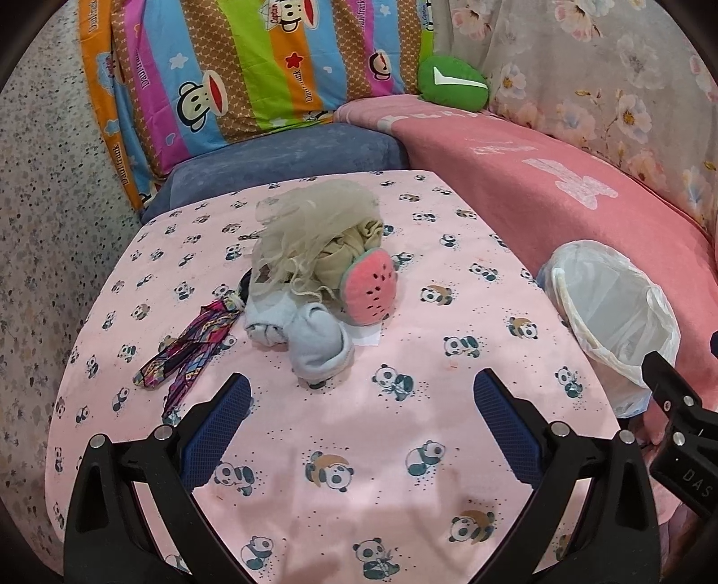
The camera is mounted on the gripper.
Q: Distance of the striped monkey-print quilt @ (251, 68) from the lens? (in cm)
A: About 65.9 centimeters.
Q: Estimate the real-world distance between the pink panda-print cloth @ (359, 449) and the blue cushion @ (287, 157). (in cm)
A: Just about 72.8 centimeters.
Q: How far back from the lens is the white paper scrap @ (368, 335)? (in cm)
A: I'd estimate 25.8 centimeters.
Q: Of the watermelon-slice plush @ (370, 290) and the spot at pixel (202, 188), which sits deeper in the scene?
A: That's the spot at pixel (202, 188).
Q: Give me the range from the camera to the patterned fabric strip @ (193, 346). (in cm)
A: Roughly 23.6 centimeters from the viewpoint.
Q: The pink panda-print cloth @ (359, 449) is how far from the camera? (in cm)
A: 18.3 centimeters or so.
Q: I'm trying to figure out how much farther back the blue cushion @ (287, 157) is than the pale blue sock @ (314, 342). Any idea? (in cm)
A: 49.0 centimeters more distance.
